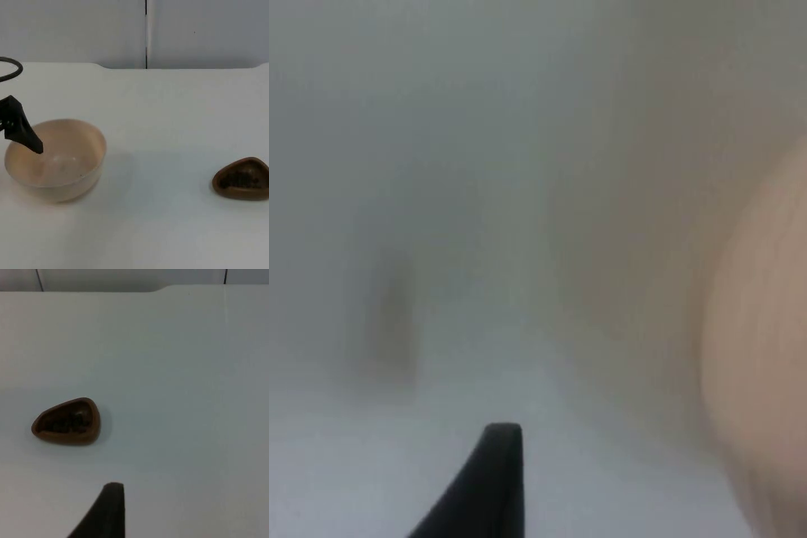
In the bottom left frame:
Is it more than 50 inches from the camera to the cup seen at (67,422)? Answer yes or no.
no
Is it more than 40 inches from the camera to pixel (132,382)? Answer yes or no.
no
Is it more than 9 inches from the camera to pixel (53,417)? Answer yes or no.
yes
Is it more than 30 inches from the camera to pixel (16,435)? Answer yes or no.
no
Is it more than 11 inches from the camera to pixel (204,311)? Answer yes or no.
yes
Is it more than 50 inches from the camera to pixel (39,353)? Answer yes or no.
no
